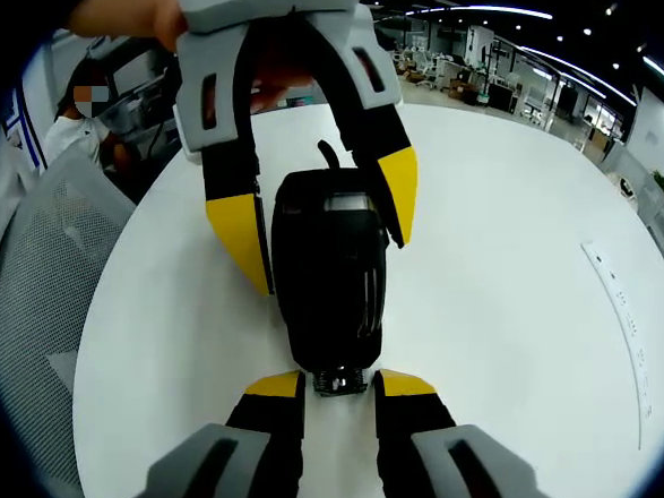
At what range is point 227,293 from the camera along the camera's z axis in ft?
0.527

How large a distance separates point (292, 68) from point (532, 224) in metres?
0.267

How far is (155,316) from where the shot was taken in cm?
14.9

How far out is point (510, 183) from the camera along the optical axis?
244 millimetres

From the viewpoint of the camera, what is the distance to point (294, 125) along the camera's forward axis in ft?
1.218

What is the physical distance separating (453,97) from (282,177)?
14.911 ft

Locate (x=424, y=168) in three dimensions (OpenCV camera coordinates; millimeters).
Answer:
(109, -98, 259)

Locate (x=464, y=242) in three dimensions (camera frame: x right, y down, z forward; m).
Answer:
(0.111, -0.006, 0.180)

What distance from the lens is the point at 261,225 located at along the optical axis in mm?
98

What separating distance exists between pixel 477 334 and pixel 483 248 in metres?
0.081

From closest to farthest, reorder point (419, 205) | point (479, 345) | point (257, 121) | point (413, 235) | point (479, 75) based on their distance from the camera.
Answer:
point (479, 345) < point (413, 235) < point (419, 205) < point (257, 121) < point (479, 75)

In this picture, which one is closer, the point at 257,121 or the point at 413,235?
the point at 413,235

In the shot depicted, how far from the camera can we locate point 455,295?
14.9cm

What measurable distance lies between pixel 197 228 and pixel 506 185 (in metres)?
0.363

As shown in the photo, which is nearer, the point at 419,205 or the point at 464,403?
the point at 464,403

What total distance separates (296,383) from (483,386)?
111 millimetres

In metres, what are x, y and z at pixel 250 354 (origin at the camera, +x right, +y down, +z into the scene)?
(-0.051, 0.064, 0.131)

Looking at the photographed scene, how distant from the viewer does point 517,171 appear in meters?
0.269

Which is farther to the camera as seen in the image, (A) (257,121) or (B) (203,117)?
(A) (257,121)

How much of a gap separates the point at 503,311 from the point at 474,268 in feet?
0.138

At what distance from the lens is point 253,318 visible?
14.8 cm

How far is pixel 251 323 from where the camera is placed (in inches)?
5.74

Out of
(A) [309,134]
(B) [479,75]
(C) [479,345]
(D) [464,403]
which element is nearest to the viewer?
(D) [464,403]
